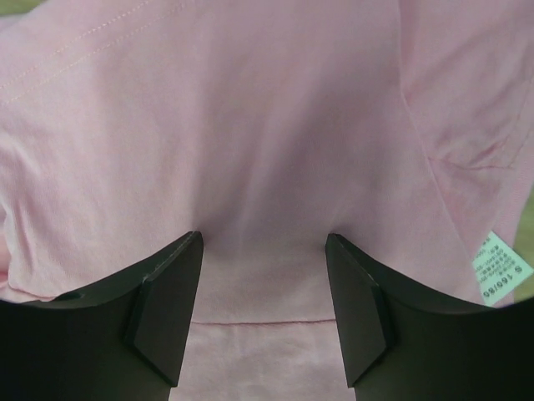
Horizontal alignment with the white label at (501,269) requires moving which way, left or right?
right

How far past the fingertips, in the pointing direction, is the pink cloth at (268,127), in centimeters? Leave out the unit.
3.7

